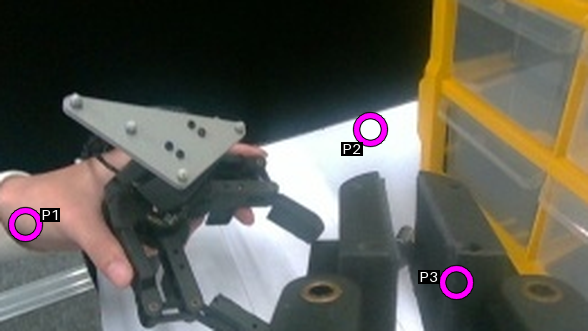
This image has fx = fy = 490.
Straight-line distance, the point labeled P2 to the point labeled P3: 475 mm.
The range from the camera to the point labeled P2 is 542 mm.
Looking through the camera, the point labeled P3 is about 75 mm away.
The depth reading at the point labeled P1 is 321 mm.
